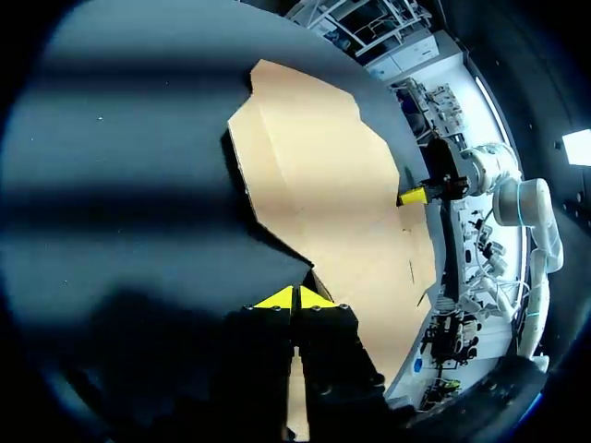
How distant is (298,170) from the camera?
0.454 feet

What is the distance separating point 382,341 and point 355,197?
0.163m

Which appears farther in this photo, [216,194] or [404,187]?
[404,187]

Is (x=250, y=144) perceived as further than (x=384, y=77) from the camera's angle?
No

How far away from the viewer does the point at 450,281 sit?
1027 mm

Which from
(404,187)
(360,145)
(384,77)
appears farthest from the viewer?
(384,77)

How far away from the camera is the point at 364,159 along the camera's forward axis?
21.5 cm

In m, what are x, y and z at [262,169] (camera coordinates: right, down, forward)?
(-0.021, -0.029, 0.117)

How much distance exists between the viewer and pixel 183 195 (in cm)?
8.6

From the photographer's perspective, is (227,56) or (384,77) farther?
(384,77)

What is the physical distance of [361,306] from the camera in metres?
0.155

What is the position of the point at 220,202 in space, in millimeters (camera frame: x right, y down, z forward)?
(-41, -7, 99)

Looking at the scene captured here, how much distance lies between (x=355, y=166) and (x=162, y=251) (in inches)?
7.34

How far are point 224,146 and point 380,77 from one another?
14.305 ft

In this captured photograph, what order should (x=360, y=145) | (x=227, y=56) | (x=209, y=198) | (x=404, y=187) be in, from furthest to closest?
(x=404, y=187), (x=360, y=145), (x=227, y=56), (x=209, y=198)

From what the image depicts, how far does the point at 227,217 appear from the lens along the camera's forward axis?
100mm

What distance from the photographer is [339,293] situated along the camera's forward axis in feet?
0.455

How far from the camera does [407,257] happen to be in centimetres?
24.7

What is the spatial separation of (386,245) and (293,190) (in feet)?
0.456

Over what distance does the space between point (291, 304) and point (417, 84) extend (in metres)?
5.117

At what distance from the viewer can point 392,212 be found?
0.781 feet

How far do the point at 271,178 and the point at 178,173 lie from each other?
0.184 feet

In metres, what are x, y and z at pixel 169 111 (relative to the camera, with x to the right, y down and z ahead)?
(-0.076, -0.063, 0.085)
